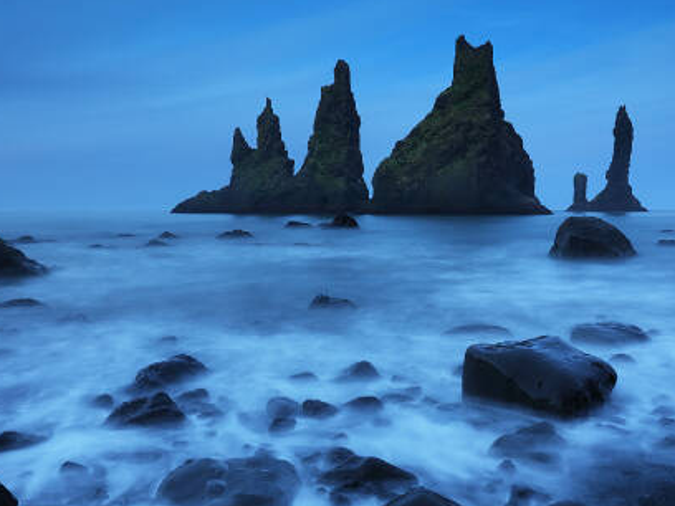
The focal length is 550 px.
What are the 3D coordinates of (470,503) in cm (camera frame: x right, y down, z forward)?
(80, 150, 313)

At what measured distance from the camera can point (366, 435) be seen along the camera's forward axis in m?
4.17

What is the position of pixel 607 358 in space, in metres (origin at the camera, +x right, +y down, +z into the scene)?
(3.06, 1.19, 5.87)

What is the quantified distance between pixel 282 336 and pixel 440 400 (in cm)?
326

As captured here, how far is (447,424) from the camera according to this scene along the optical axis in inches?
169

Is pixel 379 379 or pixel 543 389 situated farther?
pixel 379 379

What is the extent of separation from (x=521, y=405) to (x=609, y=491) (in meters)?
1.27

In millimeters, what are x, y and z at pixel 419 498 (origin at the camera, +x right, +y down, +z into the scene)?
(461, 1378, 2967)

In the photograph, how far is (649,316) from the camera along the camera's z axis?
8.32 meters

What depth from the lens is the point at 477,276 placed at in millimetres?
14126

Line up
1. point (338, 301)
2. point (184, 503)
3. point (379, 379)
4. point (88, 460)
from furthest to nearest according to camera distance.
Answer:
point (338, 301) > point (379, 379) > point (88, 460) > point (184, 503)

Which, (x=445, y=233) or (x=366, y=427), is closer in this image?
(x=366, y=427)

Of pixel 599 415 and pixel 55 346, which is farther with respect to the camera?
pixel 55 346

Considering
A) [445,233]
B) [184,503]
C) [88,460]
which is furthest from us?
[445,233]

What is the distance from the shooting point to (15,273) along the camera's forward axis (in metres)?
14.3

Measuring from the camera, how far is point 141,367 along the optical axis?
6.26 m

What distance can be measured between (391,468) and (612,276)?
1142cm

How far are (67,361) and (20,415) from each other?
5.95 ft

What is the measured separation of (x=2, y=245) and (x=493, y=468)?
1469cm

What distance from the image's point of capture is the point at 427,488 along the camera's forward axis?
328cm

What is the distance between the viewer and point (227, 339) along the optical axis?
7.55m

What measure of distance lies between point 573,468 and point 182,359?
13.3ft

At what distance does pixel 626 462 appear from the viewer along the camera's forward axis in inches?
138
